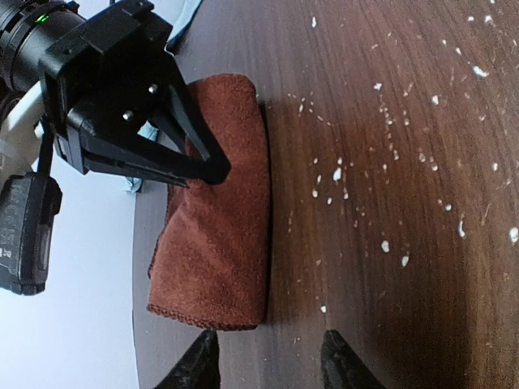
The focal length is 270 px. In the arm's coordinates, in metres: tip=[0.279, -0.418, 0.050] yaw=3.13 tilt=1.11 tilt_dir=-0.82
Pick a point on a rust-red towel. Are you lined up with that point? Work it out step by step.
Rust-red towel: at (208, 273)
Spot straight below the gripper: (327, 332)
Error right in the picture ≈ -0.042 m
Error up in the picture ≈ 0.028 m
Picture right, in the arm's axes = (cos(yaw), sin(yaw)) = (cos(3.13), sin(3.13)) = (-1.000, 0.012)
Picture up, in the arm's axes = (-sin(yaw), cos(yaw)) = (-0.012, -1.000)
Move = error right × picture right + error up × picture up = -0.042 × (-1.000, 0.012) + 0.028 × (-0.012, -1.000) = (0.042, -0.029) m
Goal = tip + move = (0.279, -0.418) + (0.042, -0.029) = (0.321, -0.447) m
Length of the move = √(0.042² + (-0.029)²) = 0.051 m
Lined up (within 0.02 m)? 0.051 ≥ 0.02, so no
